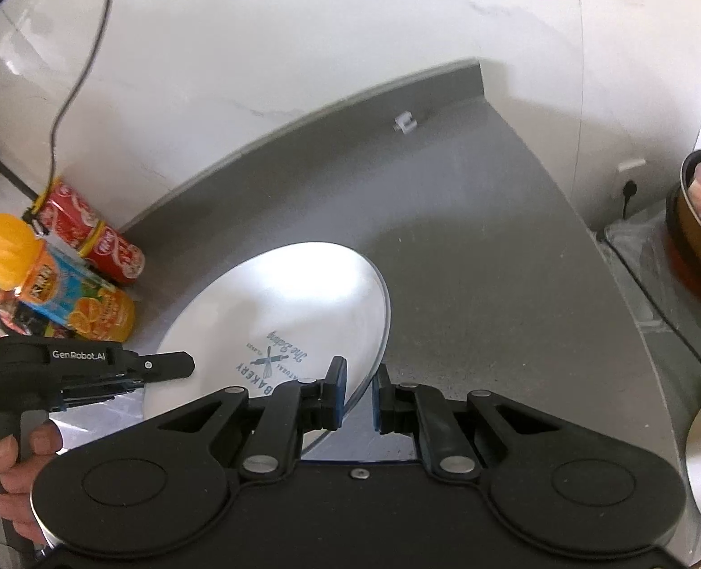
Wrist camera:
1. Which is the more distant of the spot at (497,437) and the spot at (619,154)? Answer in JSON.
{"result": "spot at (619,154)"}
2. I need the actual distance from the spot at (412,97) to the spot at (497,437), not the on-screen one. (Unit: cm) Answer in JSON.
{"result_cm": 36.3}
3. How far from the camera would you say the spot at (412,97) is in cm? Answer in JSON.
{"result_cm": 32.9}
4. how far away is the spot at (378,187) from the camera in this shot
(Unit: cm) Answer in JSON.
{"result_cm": 31.9}
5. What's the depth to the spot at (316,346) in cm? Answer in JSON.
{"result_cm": 19.0}
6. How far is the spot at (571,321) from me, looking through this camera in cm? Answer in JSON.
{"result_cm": 19.3}
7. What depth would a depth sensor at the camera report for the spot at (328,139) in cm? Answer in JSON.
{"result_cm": 36.5}
